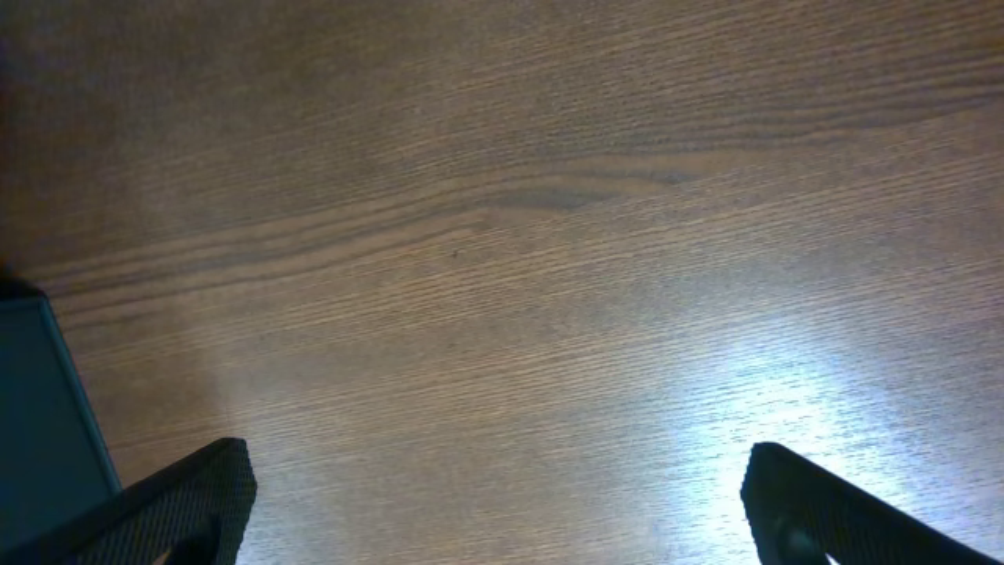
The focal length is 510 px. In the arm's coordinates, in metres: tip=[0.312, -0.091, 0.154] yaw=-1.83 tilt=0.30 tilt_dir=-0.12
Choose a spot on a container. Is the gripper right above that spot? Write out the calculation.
Container: at (46, 391)
Going straight down, the gripper lands at: (512, 307)
Gap right in the picture: about -0.236 m
Gap up in the picture: about -0.044 m
Picture right, in the arm's axes = (cos(yaw), sin(yaw)) = (cos(-1.83), sin(-1.83)) = (-0.256, -0.967)
Picture up, in the arm's axes = (-sin(yaw), cos(yaw)) = (0.967, -0.256)
Move = gap right * picture right + gap up * picture up = -0.236 * (-0.256, -0.967) + (-0.044) * (0.967, -0.256) = (0.018, 0.239) m
Goal = tip + move = (0.312, -0.091) + (0.018, 0.239) = (0.330, 0.148) m
Length of the move = sqrt(0.018^2 + 0.239^2) = 0.240 m
Lined up (within 0.02 m)? 0.240 >= 0.02, so no
